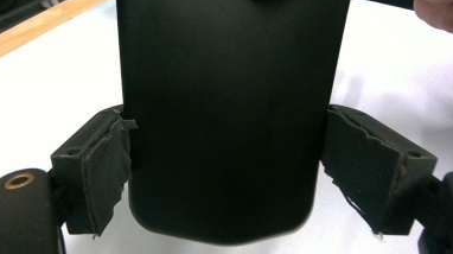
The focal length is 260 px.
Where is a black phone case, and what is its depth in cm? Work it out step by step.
Pixel: (229, 54)
Endpoints: (125, 106), (326, 106)
Span in pixels = 326 - 125 = 201 px
Real span: about 6.9 cm
Distance from the camera = focal length * real span / span in pixels = 260 * 6.9 / 201 = 8.9 cm
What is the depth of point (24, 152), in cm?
23.0
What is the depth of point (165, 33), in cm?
8.4
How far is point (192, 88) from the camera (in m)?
0.086
